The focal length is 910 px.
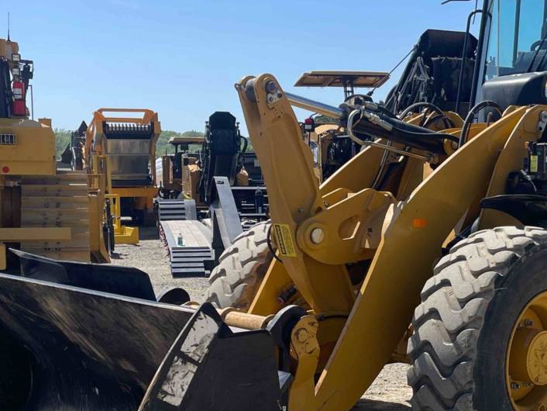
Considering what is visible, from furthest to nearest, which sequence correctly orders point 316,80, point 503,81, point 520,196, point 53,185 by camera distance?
point 316,80, point 53,185, point 503,81, point 520,196

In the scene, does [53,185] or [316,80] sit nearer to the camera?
[53,185]

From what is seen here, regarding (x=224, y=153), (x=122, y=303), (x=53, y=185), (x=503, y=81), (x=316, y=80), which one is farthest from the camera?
(x=224, y=153)

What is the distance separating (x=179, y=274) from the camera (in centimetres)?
1355

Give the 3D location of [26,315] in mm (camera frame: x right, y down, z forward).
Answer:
(-1170, 528, 4495)

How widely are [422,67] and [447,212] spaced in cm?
263

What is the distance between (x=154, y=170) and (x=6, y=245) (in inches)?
467

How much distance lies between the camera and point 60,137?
2802 inches

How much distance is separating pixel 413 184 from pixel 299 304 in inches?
43.2

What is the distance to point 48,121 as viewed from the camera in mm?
11722

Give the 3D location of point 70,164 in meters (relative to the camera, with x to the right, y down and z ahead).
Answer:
(-4.54, -0.90, 21.33)

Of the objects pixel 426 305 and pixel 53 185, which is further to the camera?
pixel 53 185

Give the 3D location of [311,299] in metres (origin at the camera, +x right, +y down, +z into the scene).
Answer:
(0.20, 0.50, 4.80)

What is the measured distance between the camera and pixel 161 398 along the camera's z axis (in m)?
3.09

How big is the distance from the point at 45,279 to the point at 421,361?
191 centimetres

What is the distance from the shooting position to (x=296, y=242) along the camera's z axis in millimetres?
4602

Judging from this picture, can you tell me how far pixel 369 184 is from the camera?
5709 mm

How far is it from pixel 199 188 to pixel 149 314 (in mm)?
17216

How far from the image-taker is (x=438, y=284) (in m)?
4.18

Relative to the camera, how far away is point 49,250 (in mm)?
11058

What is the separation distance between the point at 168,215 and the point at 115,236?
1149mm

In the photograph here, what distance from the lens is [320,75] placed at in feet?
48.4

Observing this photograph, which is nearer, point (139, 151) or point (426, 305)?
point (426, 305)
